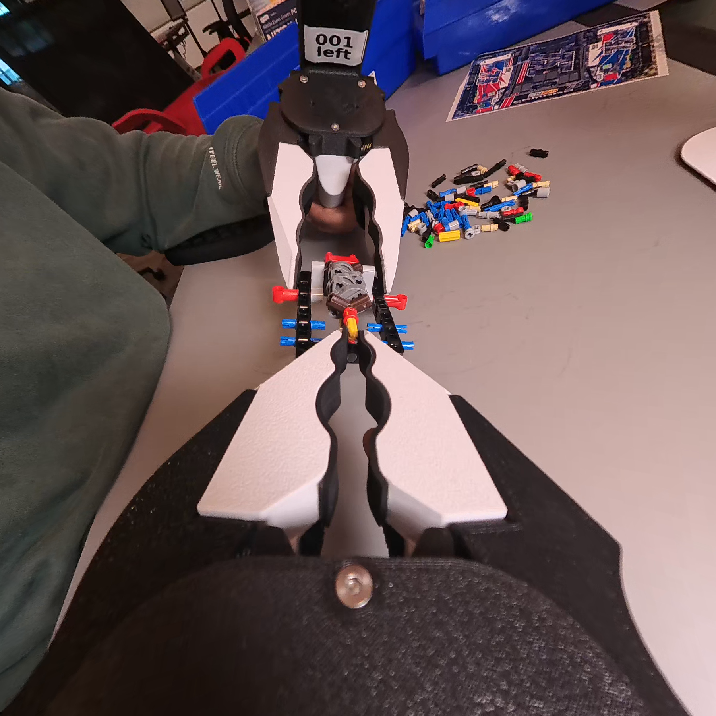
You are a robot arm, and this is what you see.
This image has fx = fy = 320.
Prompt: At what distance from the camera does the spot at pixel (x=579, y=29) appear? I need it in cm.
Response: Approx. 41.2 cm.

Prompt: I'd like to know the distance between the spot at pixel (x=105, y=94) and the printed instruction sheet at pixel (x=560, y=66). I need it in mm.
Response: Approx. 1153 mm.

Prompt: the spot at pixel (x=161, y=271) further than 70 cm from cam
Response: Yes.

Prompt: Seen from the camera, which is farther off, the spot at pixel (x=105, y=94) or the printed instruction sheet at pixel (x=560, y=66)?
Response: The spot at pixel (x=105, y=94).

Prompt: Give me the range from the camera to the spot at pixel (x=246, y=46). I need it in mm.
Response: Approx. 2650 mm.

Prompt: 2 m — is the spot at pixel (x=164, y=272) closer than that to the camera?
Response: Yes.

